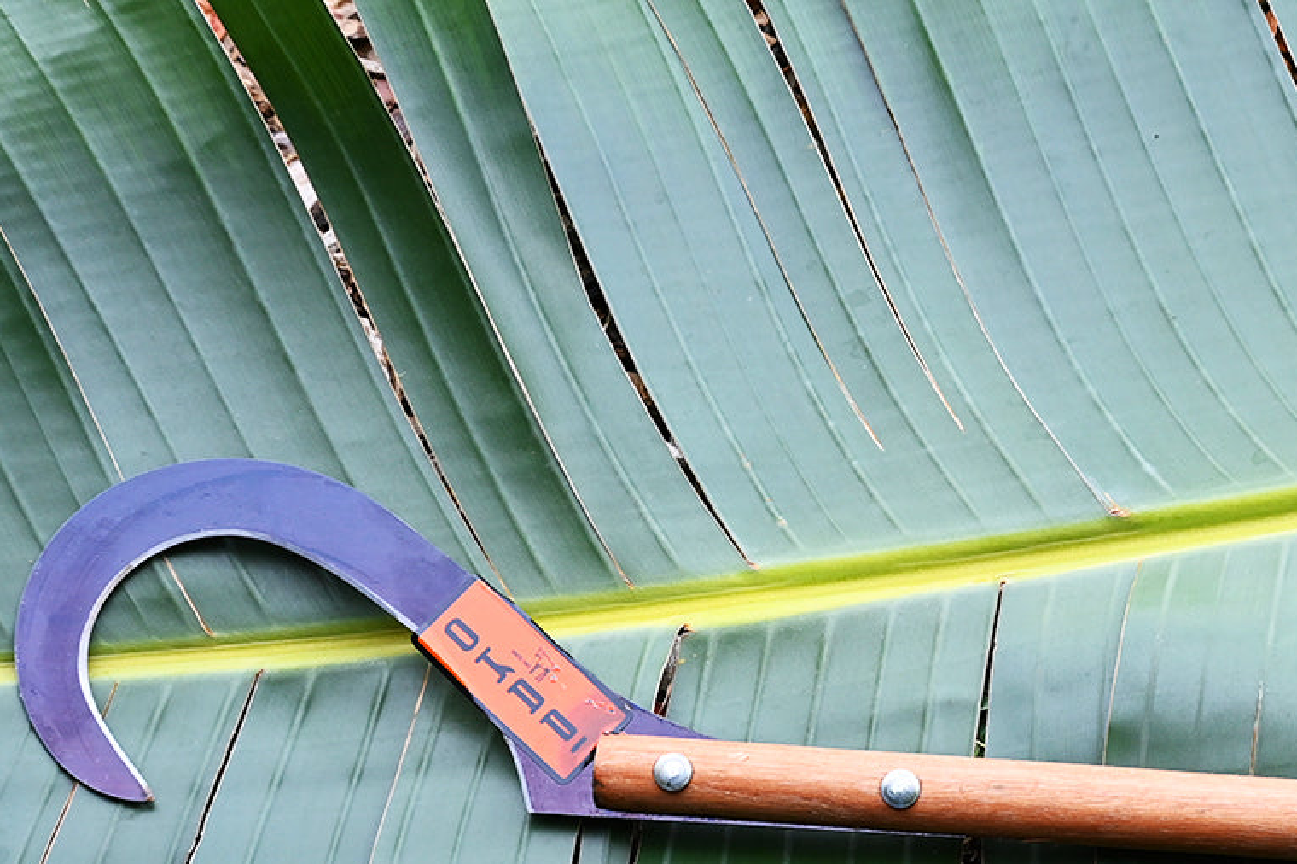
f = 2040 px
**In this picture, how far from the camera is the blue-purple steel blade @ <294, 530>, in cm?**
It's roughly 76.2 cm from the lens.

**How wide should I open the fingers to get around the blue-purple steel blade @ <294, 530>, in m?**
Maybe 0.134 m.

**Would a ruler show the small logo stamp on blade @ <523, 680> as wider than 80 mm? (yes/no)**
No

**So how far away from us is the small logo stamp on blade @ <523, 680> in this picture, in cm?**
Approximately 75.1 cm.

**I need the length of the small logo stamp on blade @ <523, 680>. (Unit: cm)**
Looks like 7.5 cm.

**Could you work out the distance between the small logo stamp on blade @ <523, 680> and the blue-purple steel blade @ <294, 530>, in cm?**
About 10.3 cm.

